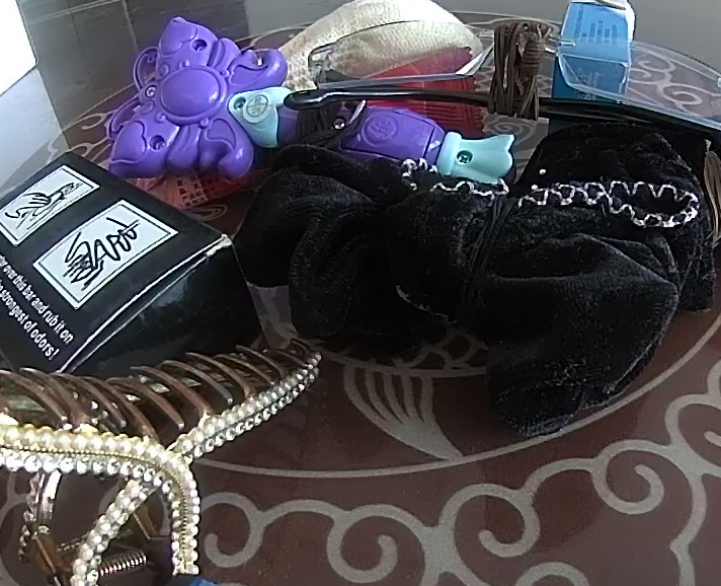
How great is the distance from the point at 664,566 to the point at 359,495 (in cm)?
6.0

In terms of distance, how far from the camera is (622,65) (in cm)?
16.3

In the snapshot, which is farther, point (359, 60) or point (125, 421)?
point (359, 60)

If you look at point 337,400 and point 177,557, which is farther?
point 337,400

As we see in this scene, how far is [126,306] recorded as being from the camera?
5.65 inches

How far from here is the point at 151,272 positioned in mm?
151

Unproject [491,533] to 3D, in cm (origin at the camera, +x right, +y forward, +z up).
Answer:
(2.4, 10.7, -4.4)

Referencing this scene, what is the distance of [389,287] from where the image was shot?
0.457ft

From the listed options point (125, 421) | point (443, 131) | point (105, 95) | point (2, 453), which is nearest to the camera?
point (2, 453)

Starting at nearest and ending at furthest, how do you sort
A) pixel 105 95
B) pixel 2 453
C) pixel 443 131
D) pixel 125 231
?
pixel 2 453, pixel 125 231, pixel 443 131, pixel 105 95

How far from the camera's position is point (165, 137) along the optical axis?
0.199 m

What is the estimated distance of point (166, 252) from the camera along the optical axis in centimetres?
15.6

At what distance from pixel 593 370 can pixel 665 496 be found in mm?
29

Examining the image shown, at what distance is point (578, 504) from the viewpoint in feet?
0.354

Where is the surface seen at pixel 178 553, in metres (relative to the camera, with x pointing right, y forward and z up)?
(-0.035, 0.103, -0.045)

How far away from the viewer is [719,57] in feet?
0.825

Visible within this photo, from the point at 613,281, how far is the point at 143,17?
1.373ft

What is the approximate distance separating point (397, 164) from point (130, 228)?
0.248 ft

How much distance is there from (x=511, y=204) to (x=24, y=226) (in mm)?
150

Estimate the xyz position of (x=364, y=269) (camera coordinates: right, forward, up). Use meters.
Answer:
(0.001, 0.138, 0.005)

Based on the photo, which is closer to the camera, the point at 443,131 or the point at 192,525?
the point at 192,525

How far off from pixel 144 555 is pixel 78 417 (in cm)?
4.3

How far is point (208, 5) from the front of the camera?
0.392 meters
